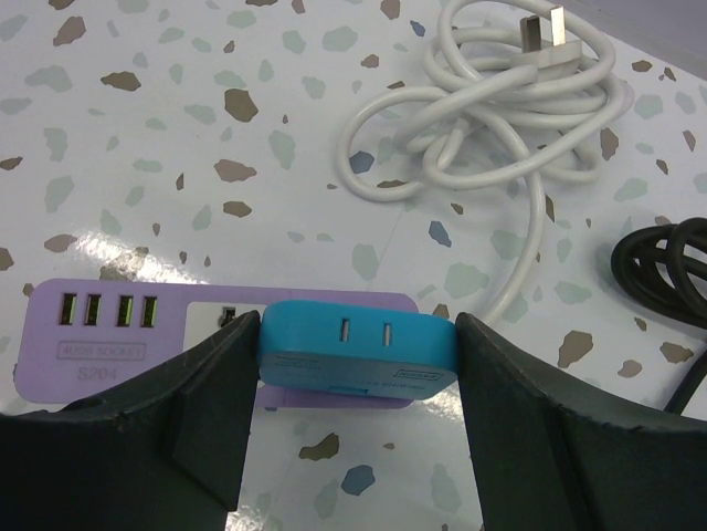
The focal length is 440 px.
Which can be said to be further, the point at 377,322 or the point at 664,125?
the point at 664,125

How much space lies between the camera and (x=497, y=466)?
0.101 metres

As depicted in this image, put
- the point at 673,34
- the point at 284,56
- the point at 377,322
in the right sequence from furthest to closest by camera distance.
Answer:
the point at 673,34 → the point at 284,56 → the point at 377,322

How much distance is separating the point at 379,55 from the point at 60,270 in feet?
0.657

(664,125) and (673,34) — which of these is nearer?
(664,125)

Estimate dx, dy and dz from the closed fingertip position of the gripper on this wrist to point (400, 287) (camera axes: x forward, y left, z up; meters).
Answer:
(0.071, -0.021, 0.010)

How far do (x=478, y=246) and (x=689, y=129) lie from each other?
0.528 ft

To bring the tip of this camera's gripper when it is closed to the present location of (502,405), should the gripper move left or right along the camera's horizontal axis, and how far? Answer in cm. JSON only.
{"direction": "right", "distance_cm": 3.3}

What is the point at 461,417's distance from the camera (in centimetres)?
21.0

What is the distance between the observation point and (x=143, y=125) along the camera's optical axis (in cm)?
22.2

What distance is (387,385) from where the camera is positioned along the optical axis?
15.5 cm

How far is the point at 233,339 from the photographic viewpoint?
0.115 m

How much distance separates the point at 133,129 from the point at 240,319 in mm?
146

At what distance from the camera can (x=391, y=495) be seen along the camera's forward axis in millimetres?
199

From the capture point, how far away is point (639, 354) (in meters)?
0.228

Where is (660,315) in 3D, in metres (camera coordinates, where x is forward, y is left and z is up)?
(0.235, -0.163, -0.024)

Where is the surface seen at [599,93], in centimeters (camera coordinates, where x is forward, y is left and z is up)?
(20.4, -11.3, 8.5)

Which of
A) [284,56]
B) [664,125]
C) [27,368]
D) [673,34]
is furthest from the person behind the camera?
[673,34]

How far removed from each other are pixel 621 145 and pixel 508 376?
224 millimetres

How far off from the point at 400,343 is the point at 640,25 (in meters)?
0.297

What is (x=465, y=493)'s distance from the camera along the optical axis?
203 mm

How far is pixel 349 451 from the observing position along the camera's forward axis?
20.1 centimetres

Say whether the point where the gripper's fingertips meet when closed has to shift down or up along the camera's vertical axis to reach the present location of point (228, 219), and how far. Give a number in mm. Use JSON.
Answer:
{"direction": "up", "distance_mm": 44}

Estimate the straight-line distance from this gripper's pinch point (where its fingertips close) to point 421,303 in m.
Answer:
0.077

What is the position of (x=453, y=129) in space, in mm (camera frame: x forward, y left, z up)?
(221, -47, 72)

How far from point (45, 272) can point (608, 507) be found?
233 mm
